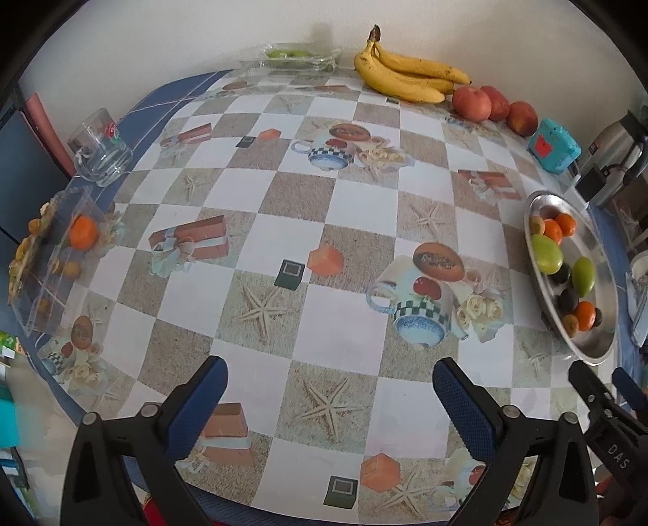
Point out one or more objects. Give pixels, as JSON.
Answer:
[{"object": "glass mug", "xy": [100, 150]}]

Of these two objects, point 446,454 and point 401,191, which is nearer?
point 446,454

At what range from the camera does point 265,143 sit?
0.875 ft

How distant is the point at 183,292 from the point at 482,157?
40.7cm

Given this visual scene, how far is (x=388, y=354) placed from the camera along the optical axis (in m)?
0.180

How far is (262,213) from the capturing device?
8.87 inches

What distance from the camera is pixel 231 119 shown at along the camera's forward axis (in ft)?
0.947

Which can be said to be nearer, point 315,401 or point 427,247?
point 315,401

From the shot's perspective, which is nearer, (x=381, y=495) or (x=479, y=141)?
(x=381, y=495)

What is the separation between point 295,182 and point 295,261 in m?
0.093

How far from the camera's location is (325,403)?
166 mm

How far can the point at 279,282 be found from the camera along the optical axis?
0.656ft

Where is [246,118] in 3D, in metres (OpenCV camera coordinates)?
(-0.119, -0.241, 0.288)

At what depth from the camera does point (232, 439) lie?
0.150 meters

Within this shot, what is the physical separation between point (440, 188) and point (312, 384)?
0.788ft

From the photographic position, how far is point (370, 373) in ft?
0.575

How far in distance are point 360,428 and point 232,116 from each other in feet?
1.367

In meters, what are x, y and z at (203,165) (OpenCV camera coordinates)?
(-0.155, -0.148, 0.254)
